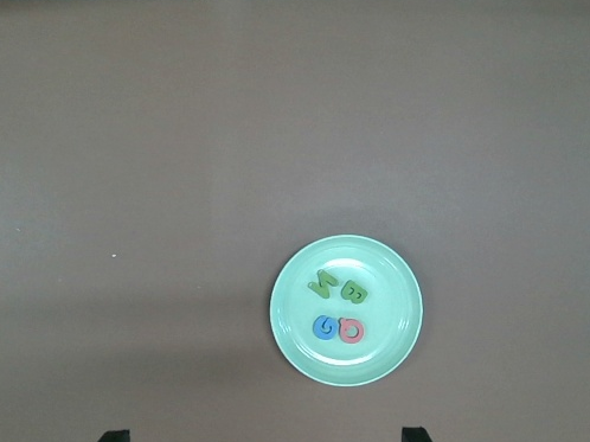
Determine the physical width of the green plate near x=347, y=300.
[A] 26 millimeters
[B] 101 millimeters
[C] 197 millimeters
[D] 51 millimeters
C
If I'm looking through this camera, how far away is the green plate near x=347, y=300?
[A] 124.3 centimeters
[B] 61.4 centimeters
B
